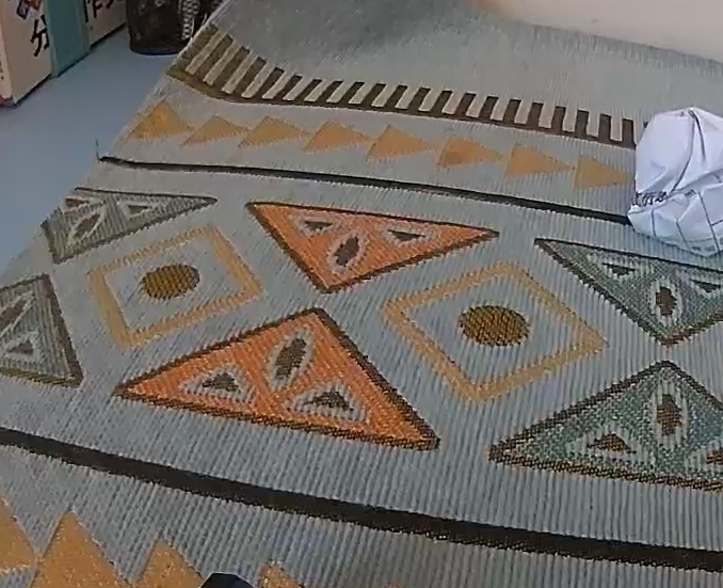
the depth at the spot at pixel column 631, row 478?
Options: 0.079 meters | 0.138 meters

0.138 meters

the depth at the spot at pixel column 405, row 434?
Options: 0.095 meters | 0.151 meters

0.151 meters

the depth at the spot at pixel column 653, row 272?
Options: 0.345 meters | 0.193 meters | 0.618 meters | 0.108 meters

0.193 meters

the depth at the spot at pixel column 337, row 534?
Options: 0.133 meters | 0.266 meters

0.133 meters

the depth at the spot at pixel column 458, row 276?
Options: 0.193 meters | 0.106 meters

0.193 meters

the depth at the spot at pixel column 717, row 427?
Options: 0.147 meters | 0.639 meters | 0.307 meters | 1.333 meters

0.147 meters

